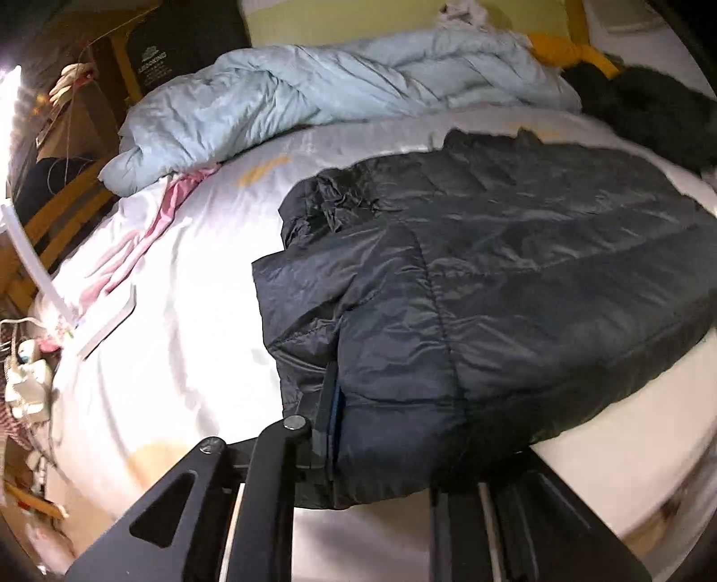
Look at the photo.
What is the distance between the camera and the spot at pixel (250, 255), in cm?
About 28.4 centimeters from the camera.

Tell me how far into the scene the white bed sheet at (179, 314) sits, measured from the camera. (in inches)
About 9.5 inches.

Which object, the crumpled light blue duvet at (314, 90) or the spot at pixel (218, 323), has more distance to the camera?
The crumpled light blue duvet at (314, 90) is deeper.

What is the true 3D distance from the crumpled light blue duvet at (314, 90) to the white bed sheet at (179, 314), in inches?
Around 25.5 inches, point to point.

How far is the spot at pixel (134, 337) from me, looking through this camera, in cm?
It's about 23.6 centimeters away.

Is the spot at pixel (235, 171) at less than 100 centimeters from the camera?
Yes

